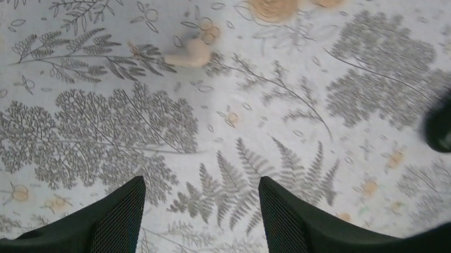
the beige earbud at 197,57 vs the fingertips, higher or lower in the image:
higher
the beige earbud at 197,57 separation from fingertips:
9.8 cm
